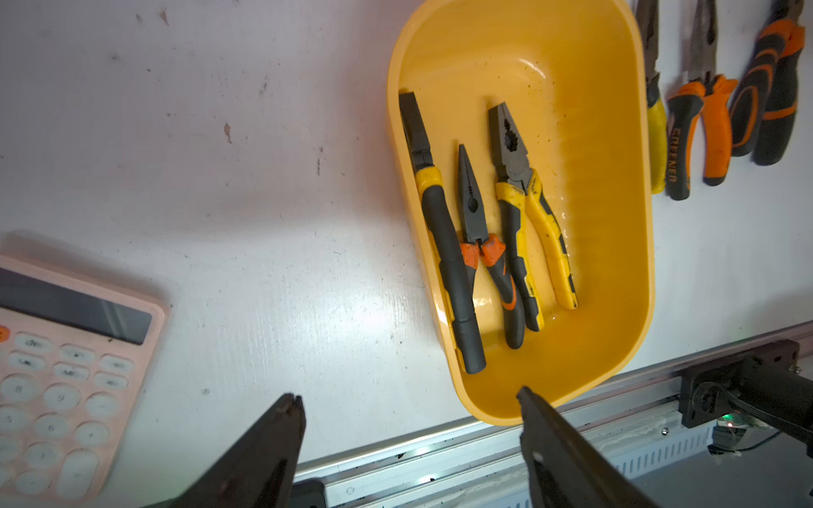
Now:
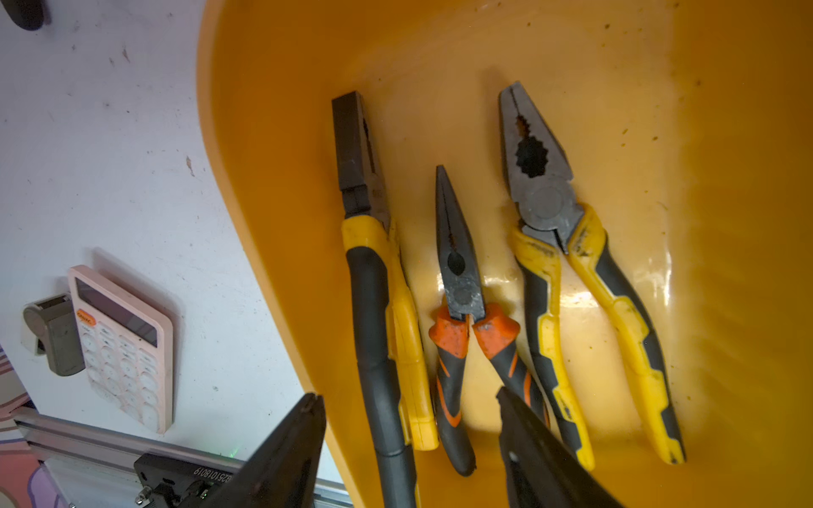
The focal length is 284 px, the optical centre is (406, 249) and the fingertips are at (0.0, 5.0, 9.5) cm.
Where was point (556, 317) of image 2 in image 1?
[524, 231]
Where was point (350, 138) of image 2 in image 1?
[417, 119]
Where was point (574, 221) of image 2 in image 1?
[529, 175]
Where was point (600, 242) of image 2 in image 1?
[540, 186]
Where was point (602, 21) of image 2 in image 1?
[527, 83]
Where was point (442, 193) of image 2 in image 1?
[463, 160]
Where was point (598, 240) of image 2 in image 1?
[539, 185]
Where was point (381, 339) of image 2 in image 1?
[453, 244]
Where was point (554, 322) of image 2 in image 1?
[523, 234]
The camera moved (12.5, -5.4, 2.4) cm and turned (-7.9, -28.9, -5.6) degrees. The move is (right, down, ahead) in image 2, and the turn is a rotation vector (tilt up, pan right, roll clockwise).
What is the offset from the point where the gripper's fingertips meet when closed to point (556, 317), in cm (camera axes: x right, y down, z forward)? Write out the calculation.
In image 1: (524, 231)
Lens distortion: small
Corrected for the turn = (524, 231) rotated by (7.9, 28.9, 5.6) degrees = (773, 199)
Shift in x = 773 − 556 = 217 px
Pixels from centre = 773 − 406 = 367 px
Depth = (focal length × move right − pixels from centre × move ahead) ÷ shift = (284 × 12.5 − 367 × 2.4) ÷ 217 = (3550 − 880.8) ÷ 217 = 2669.2 ÷ 217 = 12.3 cm
Right of the camera ≈ 6.5 cm
Down from the camera ≈ 2.7 cm
Offset = (right, down, depth) − fingertips = (6.5, 2.7, 12.3) − (0.0, 5.0, 9.5) = (6.5, -2.3, 2.8) cm
If I closed now, would that point be between the fingertips? no
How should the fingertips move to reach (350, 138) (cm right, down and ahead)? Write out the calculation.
In image 1: (417, 119)
Lens distortion: small
Corrected for the turn = (417, 119) rotated by (7.9, 28.9, 5.6) degrees = (606, 47)
Shift in x = 606 − 350 = 256 px
Pixels from centre = 606 − 406 = 200 px
Depth = (focal length × move right − pixels from centre × move ahead) ÷ shift = (284 × 12.5 − 200 × 2.4) ÷ 256 = (3550 − 480) ÷ 256 = 3070 ÷ 256 = 12.0 cm
Right of the camera ≈ -2.4 cm
Down from the camera ≈ -4.4 cm
Offset = (right, down, depth) − fingertips = (-2.4, -4.4, 12.0) − (0.0, 5.0, 9.5) = (-2.4, -9.4, 2.5) cm
If I closed now, would that point be between the fingertips? no
